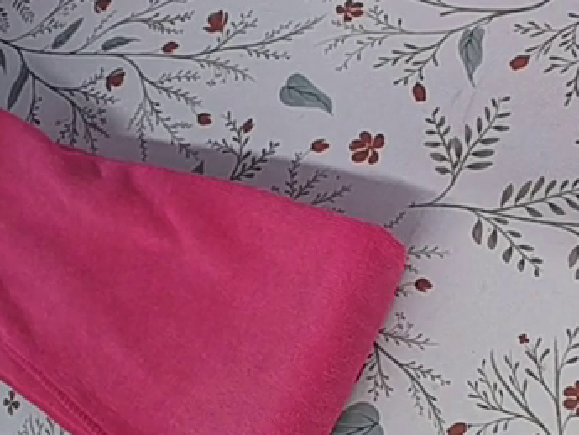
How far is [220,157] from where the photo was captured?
0.292 meters

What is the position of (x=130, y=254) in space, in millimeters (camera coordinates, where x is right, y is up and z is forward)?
(-78, -18, 272)

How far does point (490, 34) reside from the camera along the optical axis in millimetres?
256

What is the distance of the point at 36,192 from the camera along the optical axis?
11.66 inches

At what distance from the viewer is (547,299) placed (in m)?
0.214

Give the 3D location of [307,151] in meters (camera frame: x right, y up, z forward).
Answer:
(0.009, 0.031, 0.274)

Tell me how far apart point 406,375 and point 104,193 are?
171 millimetres

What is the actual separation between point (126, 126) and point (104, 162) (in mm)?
41

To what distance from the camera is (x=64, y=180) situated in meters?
0.290

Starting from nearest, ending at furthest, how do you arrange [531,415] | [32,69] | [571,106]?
1. [531,415]
2. [571,106]
3. [32,69]

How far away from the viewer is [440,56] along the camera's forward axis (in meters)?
0.263

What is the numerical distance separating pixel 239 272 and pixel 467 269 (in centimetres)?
9.8

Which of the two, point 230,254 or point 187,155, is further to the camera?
point 187,155

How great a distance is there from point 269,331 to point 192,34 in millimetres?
188

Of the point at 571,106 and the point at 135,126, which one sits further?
the point at 135,126

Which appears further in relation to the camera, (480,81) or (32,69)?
(32,69)

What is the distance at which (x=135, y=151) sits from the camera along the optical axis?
316 millimetres

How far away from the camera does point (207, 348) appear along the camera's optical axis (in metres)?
0.245

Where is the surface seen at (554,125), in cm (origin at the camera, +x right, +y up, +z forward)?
(11.7, 4.2, 23.3)

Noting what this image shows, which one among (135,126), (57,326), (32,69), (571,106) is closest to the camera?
(571,106)

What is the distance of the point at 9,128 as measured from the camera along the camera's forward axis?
30.5 centimetres

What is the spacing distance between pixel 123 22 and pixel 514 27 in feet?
0.791

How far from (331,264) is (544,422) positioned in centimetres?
10.7
